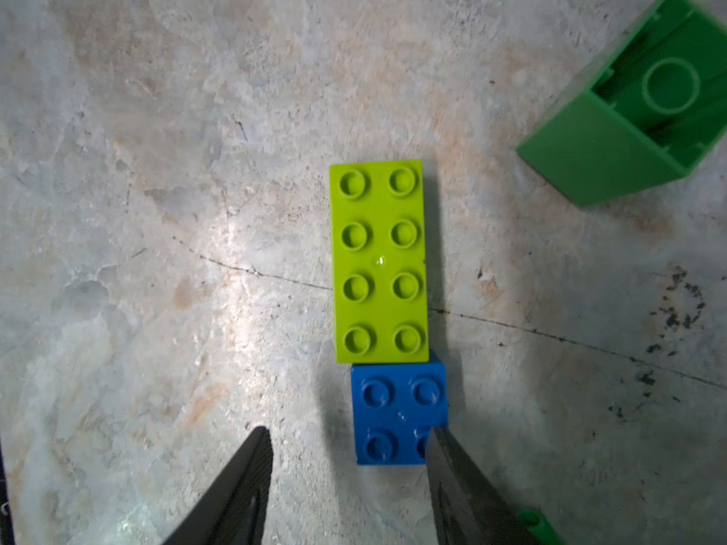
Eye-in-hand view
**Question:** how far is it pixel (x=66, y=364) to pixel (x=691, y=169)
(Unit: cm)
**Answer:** 22.5 centimeters

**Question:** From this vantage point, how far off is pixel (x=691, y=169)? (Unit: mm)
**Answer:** 84 millimeters

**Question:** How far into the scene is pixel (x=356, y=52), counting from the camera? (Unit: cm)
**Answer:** 12.2 centimeters

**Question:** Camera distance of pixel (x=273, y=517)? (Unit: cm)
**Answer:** 12.3 centimeters

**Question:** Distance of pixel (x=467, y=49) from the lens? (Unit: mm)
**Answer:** 122 millimeters

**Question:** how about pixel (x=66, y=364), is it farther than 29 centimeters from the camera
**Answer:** nope

